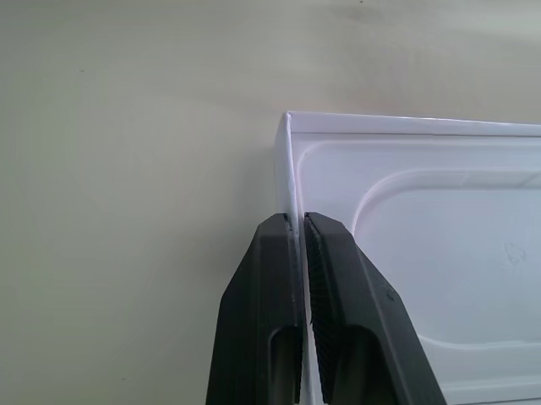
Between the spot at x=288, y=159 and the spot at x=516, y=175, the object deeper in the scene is the spot at x=516, y=175.
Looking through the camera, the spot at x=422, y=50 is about 17.4 cm away.
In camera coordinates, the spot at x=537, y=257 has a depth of 11.5 cm.
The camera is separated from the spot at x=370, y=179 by 11.7 cm.
